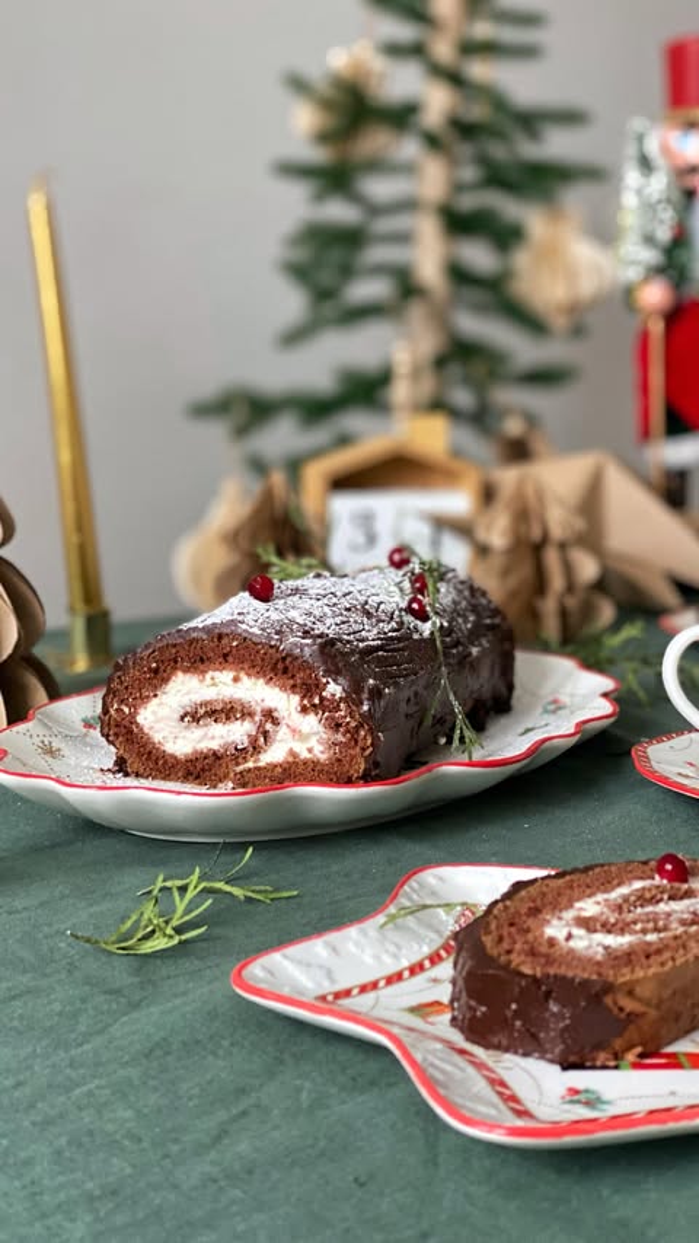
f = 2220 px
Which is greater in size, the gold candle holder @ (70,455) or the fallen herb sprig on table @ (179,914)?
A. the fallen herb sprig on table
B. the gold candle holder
B
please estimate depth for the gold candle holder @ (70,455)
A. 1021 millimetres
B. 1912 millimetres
A
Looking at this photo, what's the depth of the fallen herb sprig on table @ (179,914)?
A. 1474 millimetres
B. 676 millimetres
B
